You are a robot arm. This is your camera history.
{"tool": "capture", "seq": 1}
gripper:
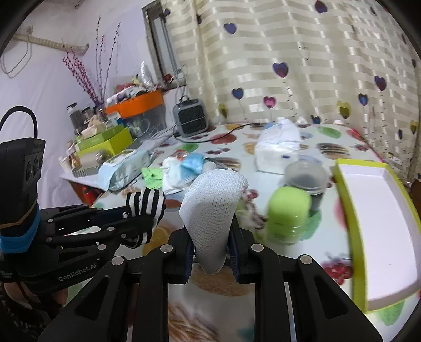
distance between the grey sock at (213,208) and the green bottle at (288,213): 10.4 cm
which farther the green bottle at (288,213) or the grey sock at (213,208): the green bottle
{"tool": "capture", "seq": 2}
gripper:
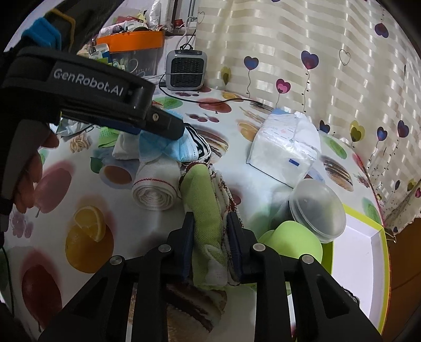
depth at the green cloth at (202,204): 11.6 cm
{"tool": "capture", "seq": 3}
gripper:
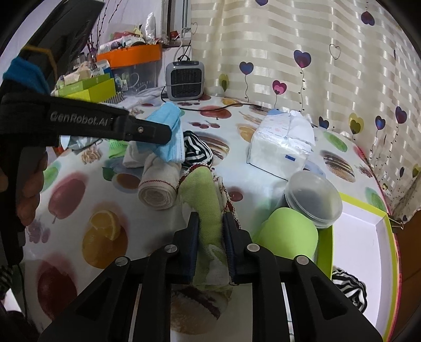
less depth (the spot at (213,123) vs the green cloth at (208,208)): the green cloth at (208,208)
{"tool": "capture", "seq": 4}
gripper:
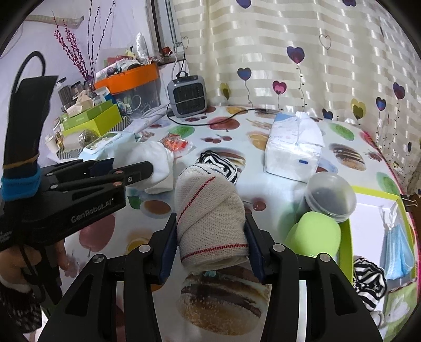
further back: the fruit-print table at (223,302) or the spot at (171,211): the spot at (171,211)
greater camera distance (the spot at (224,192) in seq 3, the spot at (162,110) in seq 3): the spot at (162,110) in seq 3
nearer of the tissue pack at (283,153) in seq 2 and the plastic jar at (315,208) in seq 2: the plastic jar
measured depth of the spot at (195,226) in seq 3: 9.9 cm
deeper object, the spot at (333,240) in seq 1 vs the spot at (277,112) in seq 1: the spot at (277,112) in seq 1
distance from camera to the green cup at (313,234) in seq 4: 11.3 cm
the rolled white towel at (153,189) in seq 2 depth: 13.7 cm
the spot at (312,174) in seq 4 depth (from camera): 21.4 cm
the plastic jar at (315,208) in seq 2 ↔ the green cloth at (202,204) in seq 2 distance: 10.1 cm
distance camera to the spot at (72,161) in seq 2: 19.0 cm
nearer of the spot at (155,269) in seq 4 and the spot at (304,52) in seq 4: the spot at (155,269) in seq 4
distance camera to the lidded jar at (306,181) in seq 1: 18.5 cm
